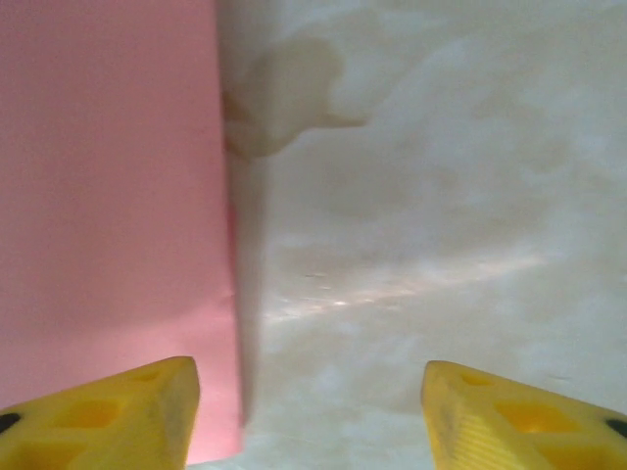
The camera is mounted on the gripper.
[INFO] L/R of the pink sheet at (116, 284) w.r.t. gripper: left
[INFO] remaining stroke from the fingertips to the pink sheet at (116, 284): 4 cm
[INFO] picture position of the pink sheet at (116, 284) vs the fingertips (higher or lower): higher
